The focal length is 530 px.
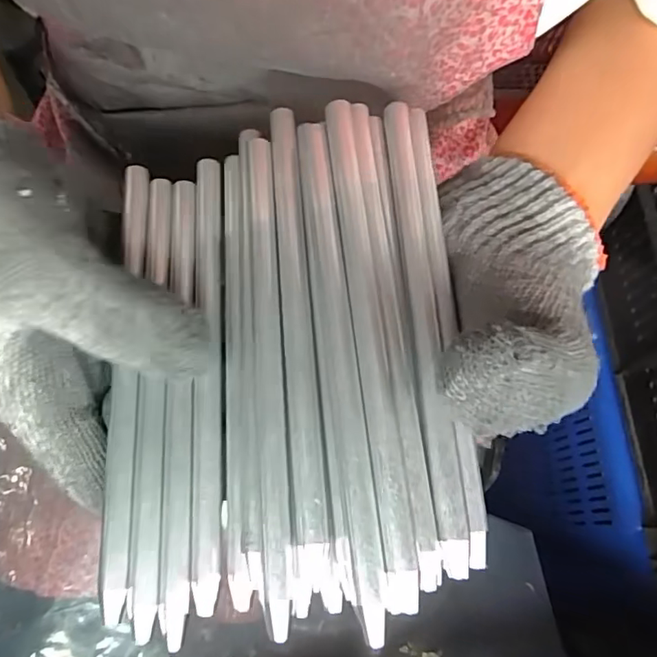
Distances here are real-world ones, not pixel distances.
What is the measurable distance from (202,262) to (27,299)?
0.06 metres

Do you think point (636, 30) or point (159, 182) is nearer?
point (159, 182)

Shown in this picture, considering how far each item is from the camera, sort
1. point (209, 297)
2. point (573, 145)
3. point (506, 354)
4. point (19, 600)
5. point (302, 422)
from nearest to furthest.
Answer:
point (506, 354) < point (302, 422) < point (209, 297) < point (573, 145) < point (19, 600)

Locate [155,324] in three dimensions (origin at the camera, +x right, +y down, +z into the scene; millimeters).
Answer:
(-51, -1, 153)

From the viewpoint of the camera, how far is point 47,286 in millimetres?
144

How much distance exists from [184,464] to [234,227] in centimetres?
8.3

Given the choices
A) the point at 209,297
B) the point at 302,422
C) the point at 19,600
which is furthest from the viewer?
the point at 19,600

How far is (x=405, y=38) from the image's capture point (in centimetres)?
19.5

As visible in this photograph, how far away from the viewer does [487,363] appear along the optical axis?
0.380ft

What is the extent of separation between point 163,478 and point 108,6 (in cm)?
15.8

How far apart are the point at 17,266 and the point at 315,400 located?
91 millimetres

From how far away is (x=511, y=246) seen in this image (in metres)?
0.18

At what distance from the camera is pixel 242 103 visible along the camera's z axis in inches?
10.59

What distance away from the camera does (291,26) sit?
0.626 feet

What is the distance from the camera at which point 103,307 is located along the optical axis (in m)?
0.15

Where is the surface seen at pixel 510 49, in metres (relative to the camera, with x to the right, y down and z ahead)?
(0.072, -0.111, 0.219)

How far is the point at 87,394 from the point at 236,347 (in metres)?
0.05

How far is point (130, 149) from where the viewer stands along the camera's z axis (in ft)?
1.00

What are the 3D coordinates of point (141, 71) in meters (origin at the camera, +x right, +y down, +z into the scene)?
(-0.089, -0.121, 0.249)

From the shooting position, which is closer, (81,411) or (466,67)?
(81,411)

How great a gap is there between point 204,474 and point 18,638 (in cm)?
18.7

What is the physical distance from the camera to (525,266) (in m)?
0.17

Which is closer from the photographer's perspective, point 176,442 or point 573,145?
point 176,442
